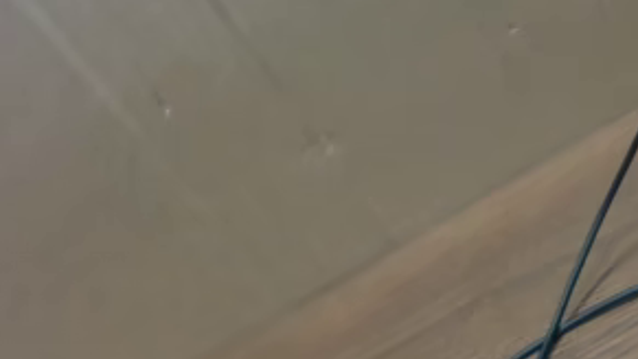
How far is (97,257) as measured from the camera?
0.743m

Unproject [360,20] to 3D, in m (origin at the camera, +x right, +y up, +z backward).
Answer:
(0.037, 0.132, -0.599)

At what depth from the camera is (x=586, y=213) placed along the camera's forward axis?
1.605 ft

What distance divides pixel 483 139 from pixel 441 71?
71mm

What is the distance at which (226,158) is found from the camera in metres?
0.673

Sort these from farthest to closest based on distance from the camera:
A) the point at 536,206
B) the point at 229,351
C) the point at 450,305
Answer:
1. the point at 229,351
2. the point at 536,206
3. the point at 450,305

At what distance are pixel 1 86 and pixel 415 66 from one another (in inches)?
14.73

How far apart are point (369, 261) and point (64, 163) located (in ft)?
0.981

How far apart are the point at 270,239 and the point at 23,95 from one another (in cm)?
25.5

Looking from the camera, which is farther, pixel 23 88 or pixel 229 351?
pixel 229 351

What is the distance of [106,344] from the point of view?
2.575 ft

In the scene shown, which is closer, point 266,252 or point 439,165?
point 439,165

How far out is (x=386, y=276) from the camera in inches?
24.75

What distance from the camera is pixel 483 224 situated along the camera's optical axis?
1.923 feet

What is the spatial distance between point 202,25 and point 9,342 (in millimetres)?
420

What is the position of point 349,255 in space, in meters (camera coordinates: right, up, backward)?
(0.032, -0.073, -0.686)

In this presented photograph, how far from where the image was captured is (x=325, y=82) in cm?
62.5

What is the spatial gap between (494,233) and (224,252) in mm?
278

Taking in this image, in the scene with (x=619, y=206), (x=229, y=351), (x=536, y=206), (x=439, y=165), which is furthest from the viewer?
(x=229, y=351)

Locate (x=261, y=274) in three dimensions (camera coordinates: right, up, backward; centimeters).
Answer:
(-5.3, -9.4, -71.4)

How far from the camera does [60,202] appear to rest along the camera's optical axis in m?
0.727

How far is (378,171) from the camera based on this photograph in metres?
0.648

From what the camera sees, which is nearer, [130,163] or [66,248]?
[130,163]
